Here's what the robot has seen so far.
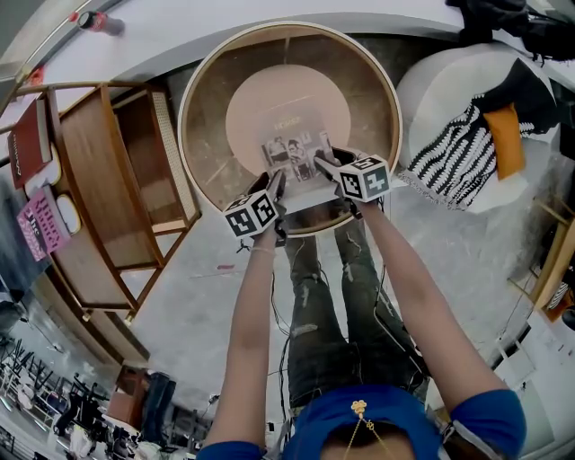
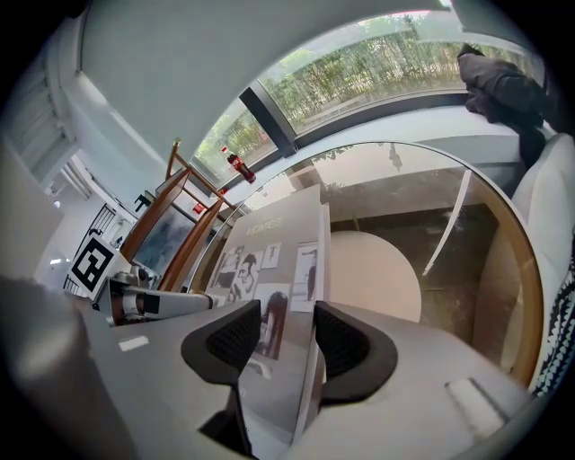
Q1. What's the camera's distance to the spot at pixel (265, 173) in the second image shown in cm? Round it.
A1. Roughly 71 cm.

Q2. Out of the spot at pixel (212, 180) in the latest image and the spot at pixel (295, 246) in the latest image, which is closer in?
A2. The spot at pixel (295, 246) in the latest image.

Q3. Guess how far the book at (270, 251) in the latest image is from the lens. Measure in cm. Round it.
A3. Roughly 14 cm.

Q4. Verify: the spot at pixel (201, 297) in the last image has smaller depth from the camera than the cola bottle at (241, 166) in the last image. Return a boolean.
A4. True

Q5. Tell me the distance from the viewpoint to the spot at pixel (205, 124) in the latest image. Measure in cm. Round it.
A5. Roughly 52 cm.

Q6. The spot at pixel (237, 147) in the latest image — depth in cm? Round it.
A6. Roughly 79 cm.

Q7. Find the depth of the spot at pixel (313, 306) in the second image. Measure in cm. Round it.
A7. Roughly 10 cm.

